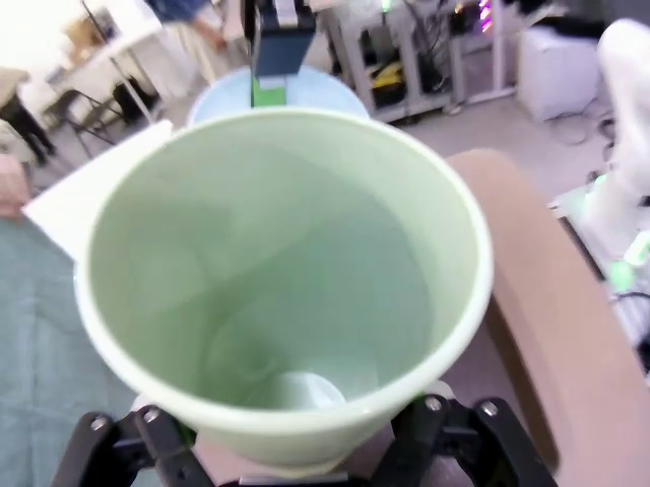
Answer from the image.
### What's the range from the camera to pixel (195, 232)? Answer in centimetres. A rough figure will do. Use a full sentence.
The distance from the camera to pixel (195, 232) is 13 cm.

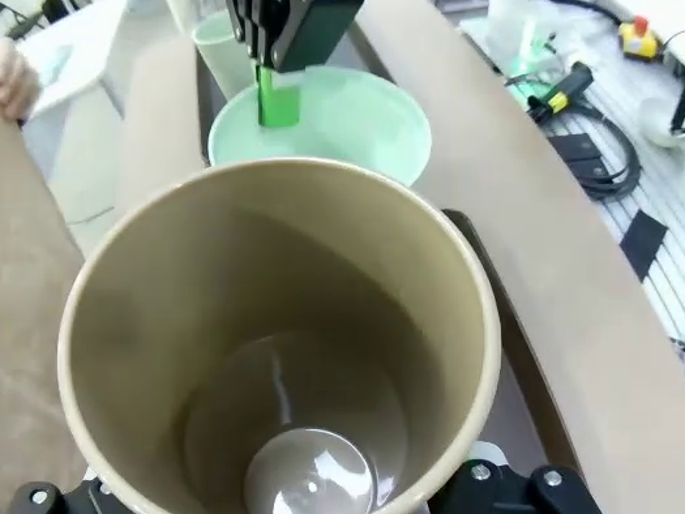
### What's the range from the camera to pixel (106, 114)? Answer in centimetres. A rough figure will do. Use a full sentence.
The distance from the camera to pixel (106, 114) is 232 cm.

